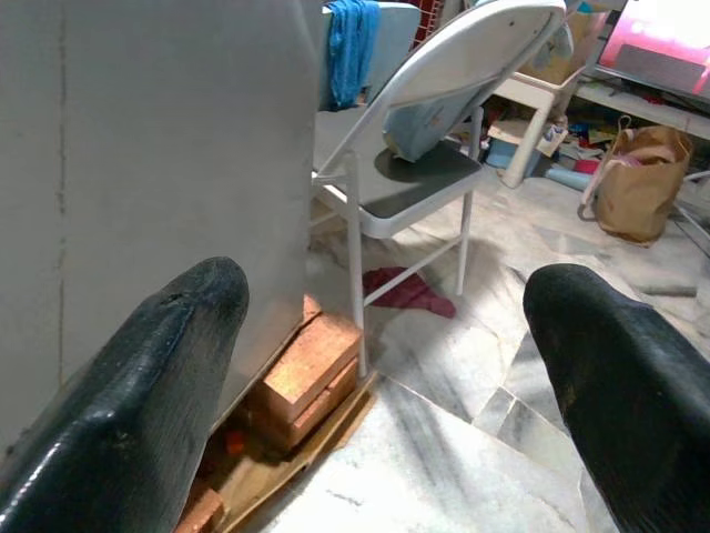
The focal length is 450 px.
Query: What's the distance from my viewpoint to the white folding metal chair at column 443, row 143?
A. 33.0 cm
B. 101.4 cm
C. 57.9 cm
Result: B
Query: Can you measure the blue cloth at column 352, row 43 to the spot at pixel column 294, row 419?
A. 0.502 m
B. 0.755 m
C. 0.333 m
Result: B
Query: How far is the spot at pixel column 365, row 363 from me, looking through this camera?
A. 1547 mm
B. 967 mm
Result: B
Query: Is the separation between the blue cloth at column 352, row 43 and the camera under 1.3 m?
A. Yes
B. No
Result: A
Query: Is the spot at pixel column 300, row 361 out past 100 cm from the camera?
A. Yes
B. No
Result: B
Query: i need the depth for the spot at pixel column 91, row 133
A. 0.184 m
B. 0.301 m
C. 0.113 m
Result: B
